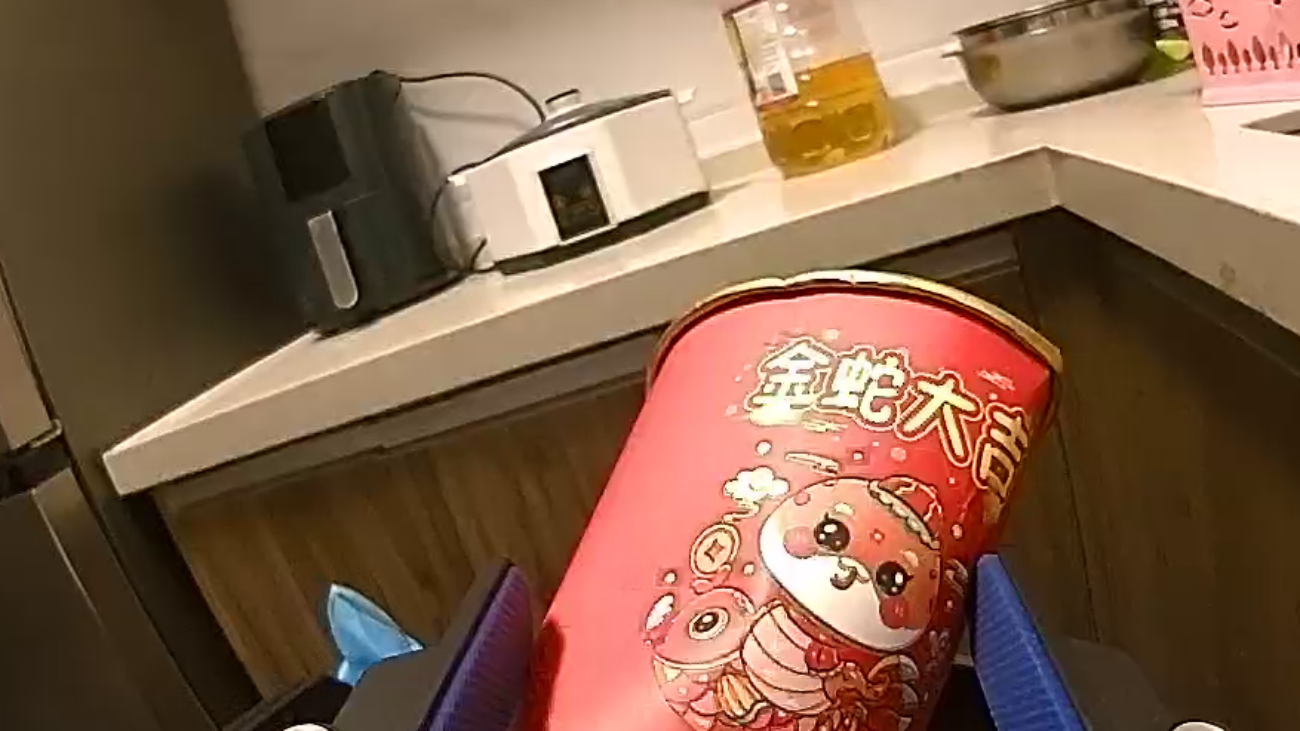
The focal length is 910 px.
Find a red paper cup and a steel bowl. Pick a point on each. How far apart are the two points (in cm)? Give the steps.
Red paper cup: pixel (747, 638), depth ≈ 10.2 cm
Steel bowl: pixel (1094, 43), depth ≈ 91.6 cm
Offset in the image plane ≈ 53.6 cm
Depth offset = 91.6 - 10.2 = 81.4 cm
Distance = √(offset in the image plane² + depth offset²) = √(53.6² + 81.4²) = 97.5 cm
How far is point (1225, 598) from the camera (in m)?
0.540
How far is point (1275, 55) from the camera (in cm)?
54.5
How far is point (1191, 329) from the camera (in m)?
0.505
